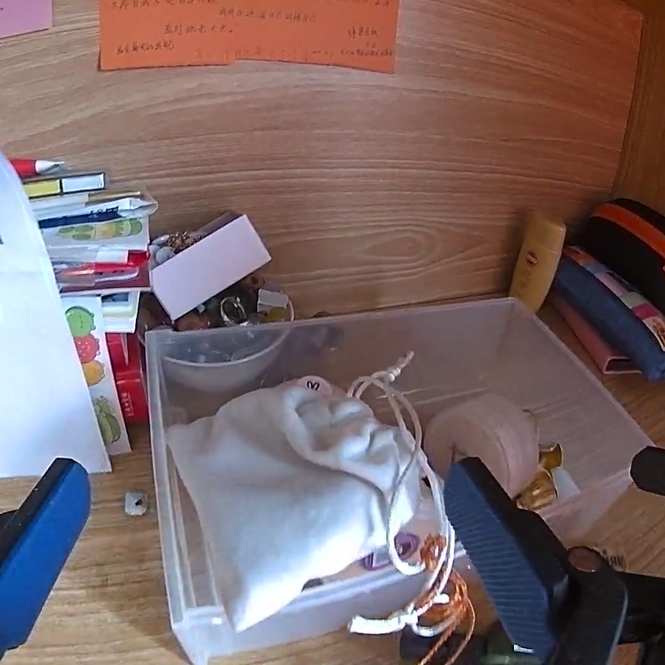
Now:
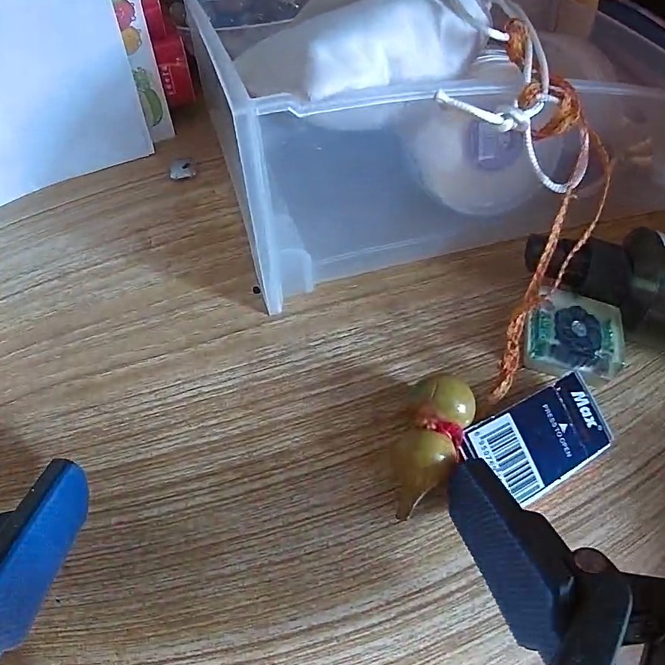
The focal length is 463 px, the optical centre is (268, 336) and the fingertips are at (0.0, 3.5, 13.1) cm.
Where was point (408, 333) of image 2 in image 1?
out of view
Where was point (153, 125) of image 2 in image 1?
[111, 443]
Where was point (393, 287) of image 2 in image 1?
[293, 653]
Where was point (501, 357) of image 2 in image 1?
out of view
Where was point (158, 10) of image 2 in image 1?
[121, 342]
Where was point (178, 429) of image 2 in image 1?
out of view
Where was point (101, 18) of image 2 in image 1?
[67, 366]
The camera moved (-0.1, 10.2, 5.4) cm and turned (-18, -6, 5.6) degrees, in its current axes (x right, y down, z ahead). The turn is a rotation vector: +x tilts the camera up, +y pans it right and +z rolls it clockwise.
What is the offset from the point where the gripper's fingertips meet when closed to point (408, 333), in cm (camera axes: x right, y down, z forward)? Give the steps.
Same point in image 1: out of view, so can't triangulate
Estimated depth ≈ 15.0 cm
Right of the camera ≈ 4.7 cm
Down from the camera ≈ -0.1 cm
Offset = (right, down, depth) − fingertips = (4.7, -0.1, 15.0) − (0.0, 3.5, 13.1) = (4.7, -3.6, 1.9) cm
Between the fingers? no
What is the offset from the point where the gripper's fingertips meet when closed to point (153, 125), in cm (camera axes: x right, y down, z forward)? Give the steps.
Same point in image 1: (111, 443)
Lens distortion: too large to triangulate
Estimated depth ≈ 23.3 cm
Right of the camera ≈ -6.4 cm
Down from the camera ≈ -11.8 cm
Offset = (right, down, depth) − fingertips = (-6.4, -11.8, 23.3) − (0.0, 3.5, 13.1) = (-6.4, -15.3, 10.2) cm
Between the fingers? no
